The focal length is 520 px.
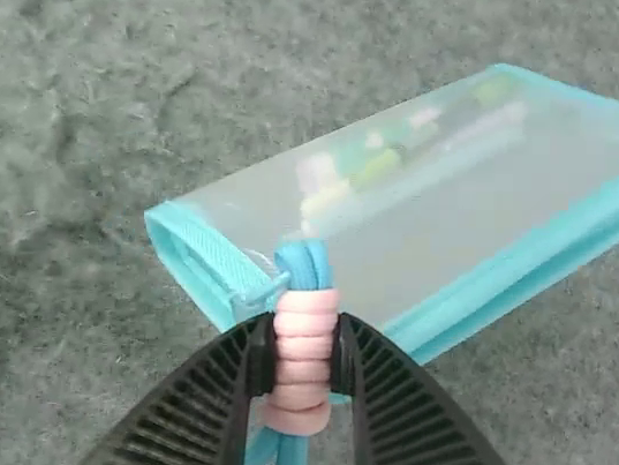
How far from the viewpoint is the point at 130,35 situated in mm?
272

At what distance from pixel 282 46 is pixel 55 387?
0.665ft

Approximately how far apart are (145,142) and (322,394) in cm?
18.2

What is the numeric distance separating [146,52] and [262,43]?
0.059m

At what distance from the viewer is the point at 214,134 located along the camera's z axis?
272 millimetres

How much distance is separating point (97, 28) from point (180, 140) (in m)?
0.068

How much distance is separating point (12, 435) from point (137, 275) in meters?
0.089

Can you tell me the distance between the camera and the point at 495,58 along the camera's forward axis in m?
0.303

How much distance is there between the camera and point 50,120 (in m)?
0.260

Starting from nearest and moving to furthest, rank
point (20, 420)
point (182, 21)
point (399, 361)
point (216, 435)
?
point (216, 435) → point (399, 361) → point (20, 420) → point (182, 21)

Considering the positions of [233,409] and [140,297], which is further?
[140,297]

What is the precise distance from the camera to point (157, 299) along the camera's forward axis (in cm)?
25.7

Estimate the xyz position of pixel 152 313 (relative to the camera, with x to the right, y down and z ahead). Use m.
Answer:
(-0.076, 0.039, 0.256)

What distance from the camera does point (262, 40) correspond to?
282 millimetres

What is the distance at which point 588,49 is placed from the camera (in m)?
0.315

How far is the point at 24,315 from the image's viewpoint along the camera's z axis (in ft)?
0.813

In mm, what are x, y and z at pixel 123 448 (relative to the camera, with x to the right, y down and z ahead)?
(-30, 35, 85)

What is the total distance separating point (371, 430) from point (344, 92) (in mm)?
224

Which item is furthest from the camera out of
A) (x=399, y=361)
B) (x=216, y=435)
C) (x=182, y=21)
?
(x=182, y=21)

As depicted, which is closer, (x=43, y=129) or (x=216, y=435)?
(x=216, y=435)

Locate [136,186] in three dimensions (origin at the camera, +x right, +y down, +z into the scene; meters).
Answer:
(-0.085, -0.023, 0.263)

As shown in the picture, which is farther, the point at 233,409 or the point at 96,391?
the point at 96,391

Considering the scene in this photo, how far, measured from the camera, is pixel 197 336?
0.258m
